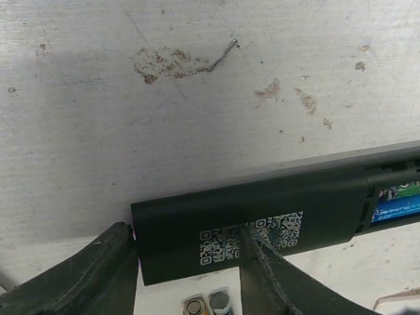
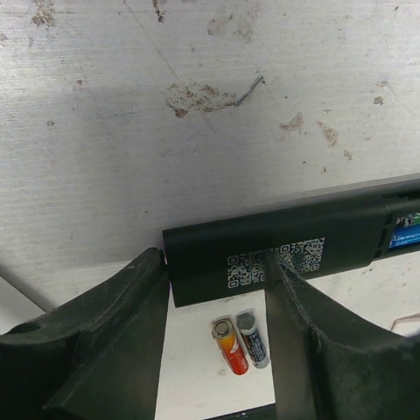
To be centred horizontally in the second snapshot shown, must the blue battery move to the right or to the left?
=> Left
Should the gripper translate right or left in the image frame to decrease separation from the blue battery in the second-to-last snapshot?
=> Right
